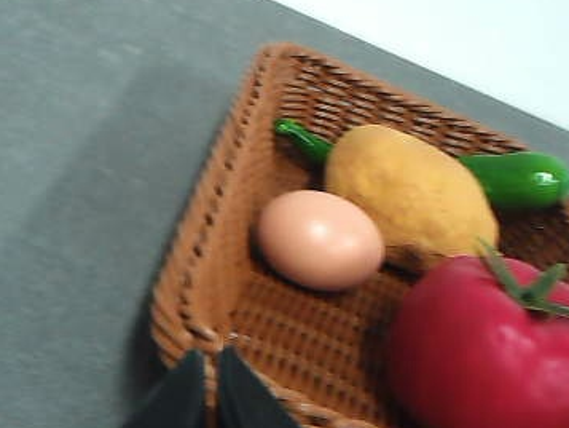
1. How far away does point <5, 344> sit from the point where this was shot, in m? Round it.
0.25 m
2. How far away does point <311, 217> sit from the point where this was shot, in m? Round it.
0.32 m
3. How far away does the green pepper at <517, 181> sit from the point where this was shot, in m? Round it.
0.41 m
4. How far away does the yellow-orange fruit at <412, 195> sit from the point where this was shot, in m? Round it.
0.35 m
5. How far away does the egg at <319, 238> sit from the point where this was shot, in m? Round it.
0.31 m
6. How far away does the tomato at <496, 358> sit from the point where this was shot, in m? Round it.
0.26 m
